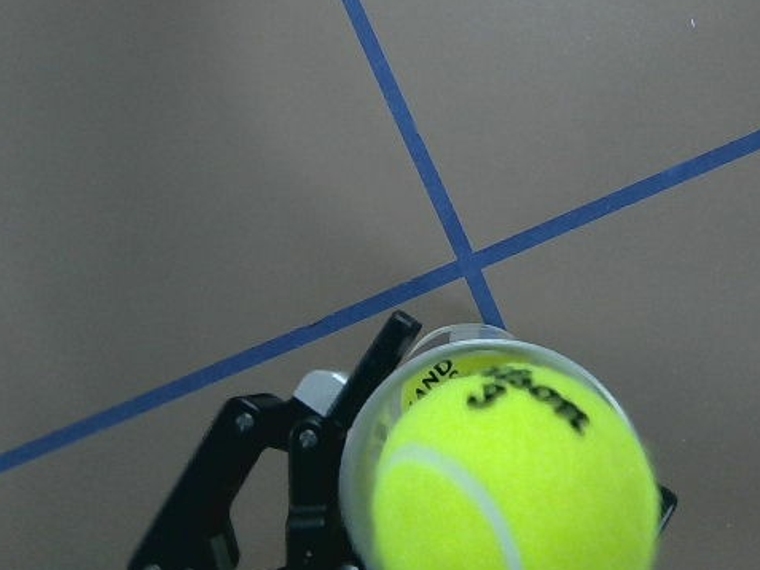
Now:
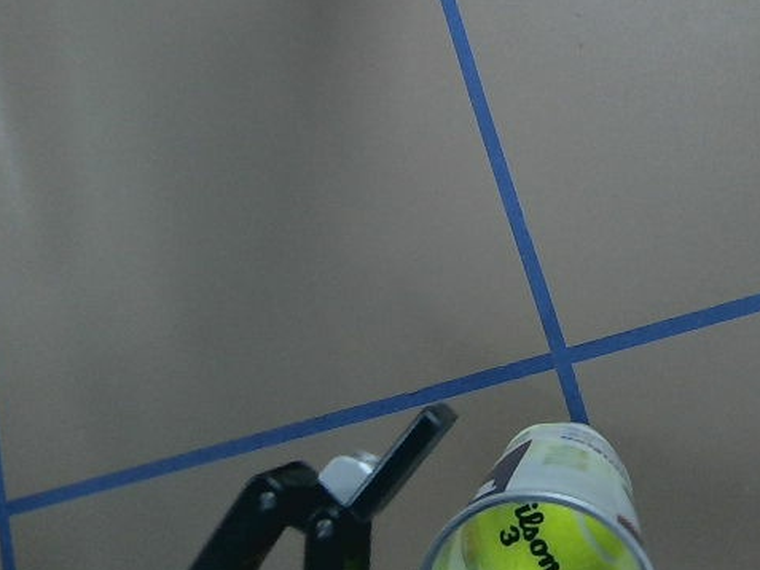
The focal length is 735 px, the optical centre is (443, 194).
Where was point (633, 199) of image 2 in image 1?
[527, 87]
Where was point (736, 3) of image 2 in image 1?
out of view
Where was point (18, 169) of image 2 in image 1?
out of view
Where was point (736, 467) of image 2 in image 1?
[663, 352]
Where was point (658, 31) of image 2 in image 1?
out of view
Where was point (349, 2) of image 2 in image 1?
out of view
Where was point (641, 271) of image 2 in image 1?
[543, 161]
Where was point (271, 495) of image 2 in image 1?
moved
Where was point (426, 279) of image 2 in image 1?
[311, 199]
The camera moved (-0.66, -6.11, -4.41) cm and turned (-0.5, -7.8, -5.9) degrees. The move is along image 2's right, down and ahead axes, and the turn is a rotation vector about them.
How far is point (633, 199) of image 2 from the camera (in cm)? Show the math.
In image 1: (527, 87)
Lens distortion: small
With the camera's turn undone = (527, 87) rotated by (0.5, 7.8, 5.9) degrees = (642, 92)
Parallax in y = 92 - 199 = -107 px
Pixels from centre = 92 - 194 = -102 px
Depth = (focal length * move down - pixels from centre * move ahead) / parallax = (735 * (-6.11) - (-102) * (-4.41)) / (-107) = (-4490.85 - 449.82) / (-107) = -4940.67 / (-107) = 46.2 cm
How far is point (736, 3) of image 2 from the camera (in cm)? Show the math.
In image 1: out of view, so can't triangulate
Depth by eye ~ 47.0 cm
